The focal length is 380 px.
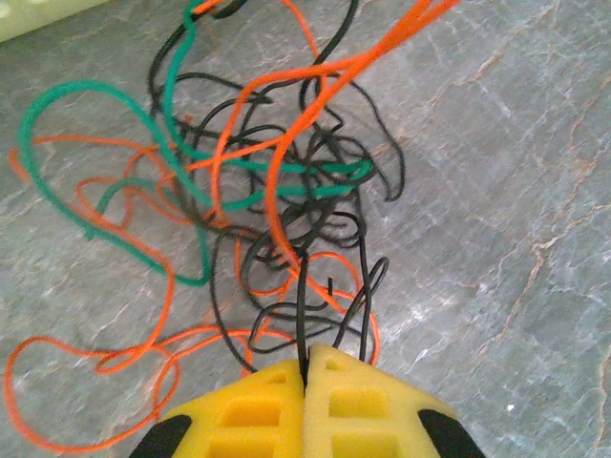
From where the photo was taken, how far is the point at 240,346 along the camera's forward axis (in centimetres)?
16.6

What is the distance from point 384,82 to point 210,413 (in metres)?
0.152

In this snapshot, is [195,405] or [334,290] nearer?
[195,405]

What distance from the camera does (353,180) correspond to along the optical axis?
0.537 feet

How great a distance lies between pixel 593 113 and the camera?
0.184 metres

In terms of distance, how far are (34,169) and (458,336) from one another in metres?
0.201

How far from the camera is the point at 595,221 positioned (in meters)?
0.188

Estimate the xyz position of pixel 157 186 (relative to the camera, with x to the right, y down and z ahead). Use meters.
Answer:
(-0.060, -0.018, 0.157)

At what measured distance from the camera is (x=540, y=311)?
186 millimetres

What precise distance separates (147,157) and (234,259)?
56 mm

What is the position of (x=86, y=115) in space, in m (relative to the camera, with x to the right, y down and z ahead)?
(-0.087, -0.046, 0.152)

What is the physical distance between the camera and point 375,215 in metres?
0.171

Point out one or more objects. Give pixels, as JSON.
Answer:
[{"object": "cables", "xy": [277, 182]}, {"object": "black cable", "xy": [301, 305]}]

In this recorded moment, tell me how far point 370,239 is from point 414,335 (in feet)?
0.168

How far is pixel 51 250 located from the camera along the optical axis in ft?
0.501

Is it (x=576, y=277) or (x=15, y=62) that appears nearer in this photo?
(x=15, y=62)

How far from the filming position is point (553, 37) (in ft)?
0.587

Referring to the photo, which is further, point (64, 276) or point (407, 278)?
point (407, 278)
